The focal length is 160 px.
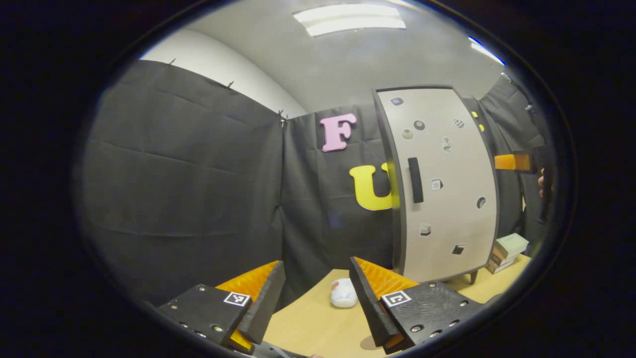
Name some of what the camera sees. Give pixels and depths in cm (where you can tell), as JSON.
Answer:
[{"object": "black vertical handle", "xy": [416, 180], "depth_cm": 40.3}, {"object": "wooden table", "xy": [318, 323]}, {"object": "cabinet", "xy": [442, 184], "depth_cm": 37.5}]

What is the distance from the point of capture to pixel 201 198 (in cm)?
66.0

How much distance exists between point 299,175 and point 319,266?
0.794m

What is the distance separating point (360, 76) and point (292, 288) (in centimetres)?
322.0

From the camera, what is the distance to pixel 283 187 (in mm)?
1229

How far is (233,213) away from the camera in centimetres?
81.9

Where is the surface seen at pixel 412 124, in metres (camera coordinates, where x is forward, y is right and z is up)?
(0.450, 0.337, 0.226)

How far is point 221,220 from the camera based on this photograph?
2.415 ft

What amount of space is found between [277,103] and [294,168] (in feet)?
4.926

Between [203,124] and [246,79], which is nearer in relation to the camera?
[203,124]

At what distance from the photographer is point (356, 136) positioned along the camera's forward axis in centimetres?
115.2

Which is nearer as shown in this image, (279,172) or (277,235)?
(277,235)

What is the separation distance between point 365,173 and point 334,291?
0.820 m

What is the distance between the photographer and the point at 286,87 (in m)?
2.334

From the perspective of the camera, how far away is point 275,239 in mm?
1045

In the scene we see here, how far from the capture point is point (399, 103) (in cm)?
48.4

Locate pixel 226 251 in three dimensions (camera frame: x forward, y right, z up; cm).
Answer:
(69.5, -49.9, -44.5)

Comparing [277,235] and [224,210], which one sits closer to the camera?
[224,210]
